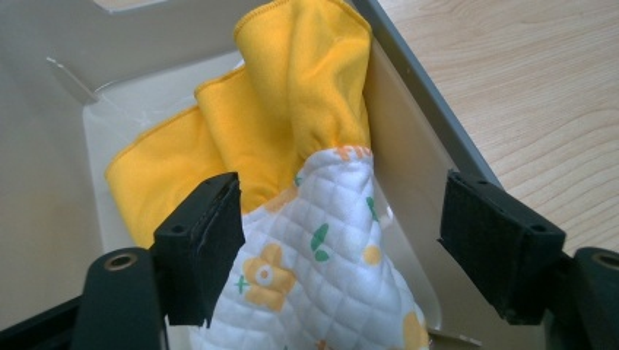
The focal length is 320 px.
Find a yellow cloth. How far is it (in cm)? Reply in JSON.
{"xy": [281, 111], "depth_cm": 14.0}
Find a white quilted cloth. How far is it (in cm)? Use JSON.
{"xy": [317, 295], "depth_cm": 12.0}
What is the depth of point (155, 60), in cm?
22.9
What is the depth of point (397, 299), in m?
0.11
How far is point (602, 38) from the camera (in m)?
0.27
